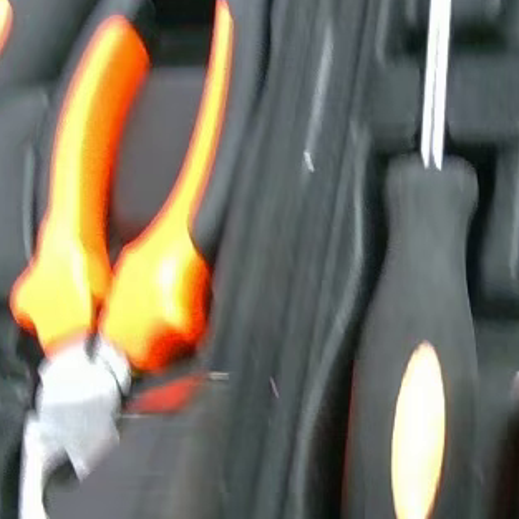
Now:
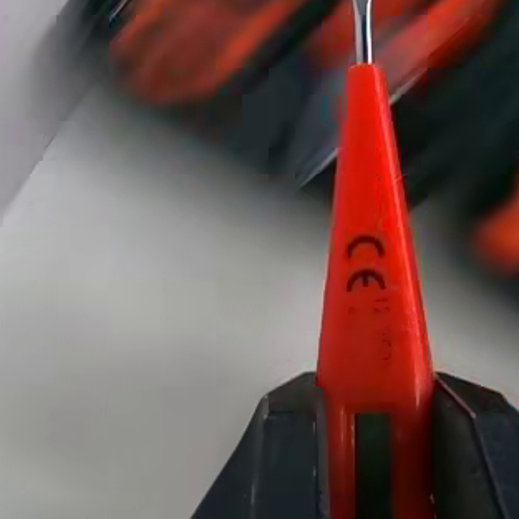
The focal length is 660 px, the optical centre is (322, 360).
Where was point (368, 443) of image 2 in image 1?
moved
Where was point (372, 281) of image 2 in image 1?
moved
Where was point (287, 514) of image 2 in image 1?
on the gripper
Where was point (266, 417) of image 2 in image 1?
on the gripper
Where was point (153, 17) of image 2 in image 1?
out of view
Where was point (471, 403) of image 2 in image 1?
on the gripper
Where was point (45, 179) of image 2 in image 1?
out of view
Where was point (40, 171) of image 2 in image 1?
out of view
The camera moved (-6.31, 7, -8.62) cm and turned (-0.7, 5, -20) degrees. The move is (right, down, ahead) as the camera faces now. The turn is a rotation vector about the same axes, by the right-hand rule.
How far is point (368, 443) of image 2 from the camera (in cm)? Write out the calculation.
Same point in image 1: it moved, so can't triangulate
Estimated depth ≈ 8.8 cm
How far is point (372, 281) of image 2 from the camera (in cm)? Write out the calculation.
Same point in image 1: it moved, so can't triangulate
Estimated depth ≈ 9.0 cm
